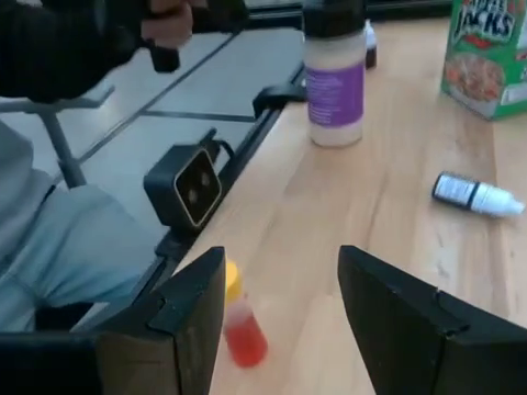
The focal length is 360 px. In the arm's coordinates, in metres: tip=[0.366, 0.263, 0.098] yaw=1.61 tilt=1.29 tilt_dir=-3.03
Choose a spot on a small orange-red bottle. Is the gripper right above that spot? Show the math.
Small orange-red bottle: at (244, 328)
Spot straight below the gripper: below the image
Offset right in the image ≈ -0.026 m
Offset up in the image ≈ 0.021 m
Image right, in the arm's axes = (cos(yaw), sin(yaw)) = (cos(1.61), sin(1.61)) = (-0.039, 0.999)
Image up, in the arm's axes = (-sin(yaw), cos(yaw)) = (-0.999, -0.039)
Move = offset right × image right + offset up × image up = -0.026 × (-0.039, 0.999) + 0.021 × (-0.999, -0.039) = (-0.020, -0.027) m
New position = tip + move = (0.366, 0.263) + (-0.020, -0.027) = (0.346, 0.236) m
Length of the move = √((-0.020)² + (-0.027)²) = 0.034 m
Lined up (within 0.02 m)? 0.034 ≥ 0.02, so no
